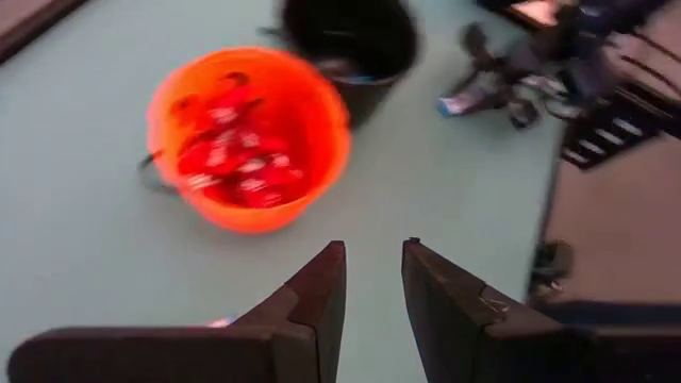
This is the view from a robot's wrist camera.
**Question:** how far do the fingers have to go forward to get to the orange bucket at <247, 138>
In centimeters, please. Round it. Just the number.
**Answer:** 30

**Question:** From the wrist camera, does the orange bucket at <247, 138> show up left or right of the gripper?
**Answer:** left

